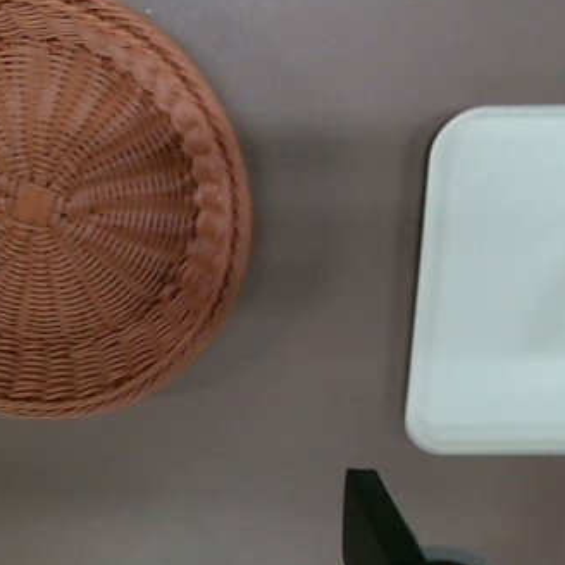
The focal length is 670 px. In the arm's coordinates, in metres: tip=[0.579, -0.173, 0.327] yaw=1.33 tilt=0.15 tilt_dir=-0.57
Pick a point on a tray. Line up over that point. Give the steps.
Tray: pixel (509, 290)
Going straight down, the gripper lands at: (203, 208)
Gap right in the picture ≈ 0.223 m
Gap up in the picture ≈ -0.068 m
Picture right, in the arm's axes = (cos(yaw), sin(yaw)) = (cos(1.33), sin(1.33)) = (0.238, 0.971)
Picture up, in the arm's axes = (-sin(yaw), cos(yaw)) = (-0.971, 0.238)
Move = gap right × picture right + gap up × picture up = 0.223 × (0.238, 0.971) + (-0.068) × (-0.971, 0.238) = (0.119, 0.200) m
New position = tip + move = (0.579, -0.173) + (0.119, 0.200) = (0.698, 0.027) m
Length of the move = √(0.119² + 0.200²) = 0.233 m
Lined up already (within 0.02 m)? 0.233 ≥ 0.02, so no
